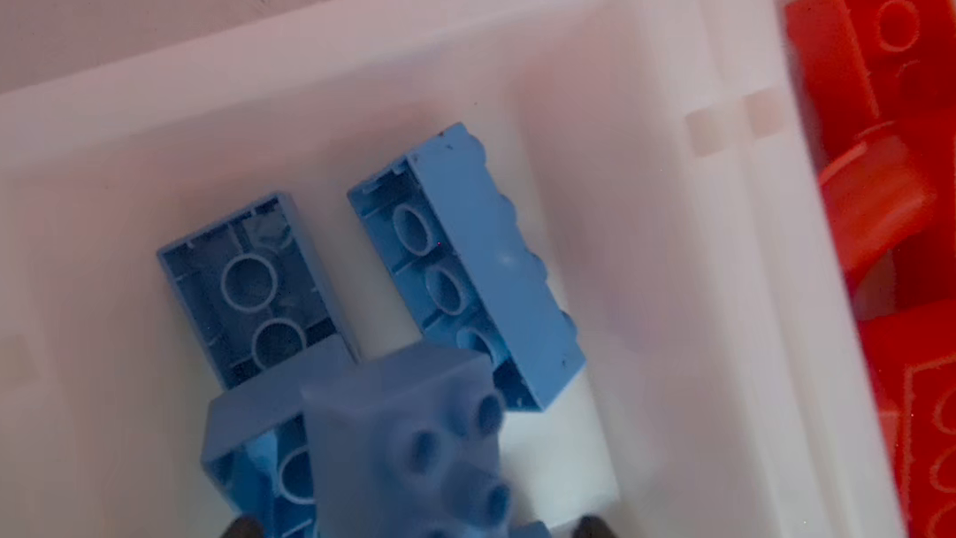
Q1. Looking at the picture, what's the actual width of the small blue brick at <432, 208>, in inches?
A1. 1.4 inches

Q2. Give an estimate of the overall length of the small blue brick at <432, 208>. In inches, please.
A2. 2.5 inches

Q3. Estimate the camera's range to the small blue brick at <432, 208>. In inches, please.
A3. 5.3 inches

